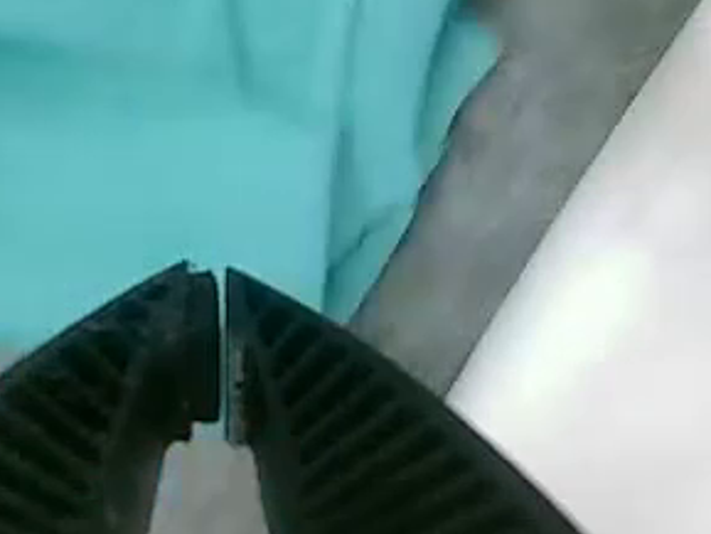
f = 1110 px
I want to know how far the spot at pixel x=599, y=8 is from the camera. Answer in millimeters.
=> The camera is 201 mm from the spot at pixel x=599, y=8.
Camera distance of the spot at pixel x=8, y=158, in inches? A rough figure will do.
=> I'd estimate 8 in.
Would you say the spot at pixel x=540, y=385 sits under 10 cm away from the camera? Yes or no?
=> no
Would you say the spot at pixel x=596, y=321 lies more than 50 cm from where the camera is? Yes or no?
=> no
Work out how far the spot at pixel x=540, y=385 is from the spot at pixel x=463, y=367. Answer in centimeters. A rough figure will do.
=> ~2 cm
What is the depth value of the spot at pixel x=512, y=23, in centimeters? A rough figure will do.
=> About 20 cm.
